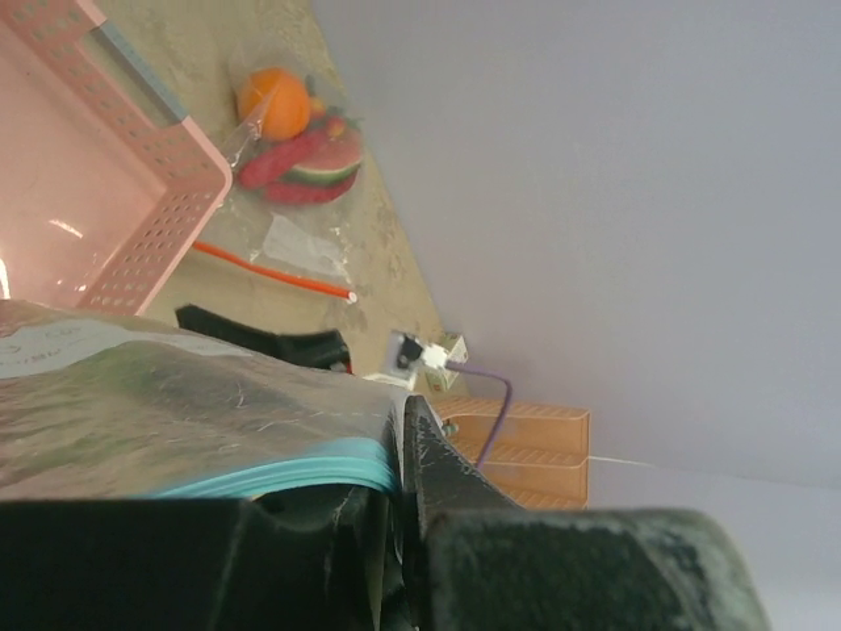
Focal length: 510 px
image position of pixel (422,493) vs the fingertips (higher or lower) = lower
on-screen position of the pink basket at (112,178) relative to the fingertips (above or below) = above
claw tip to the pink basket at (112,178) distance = 430 millimeters
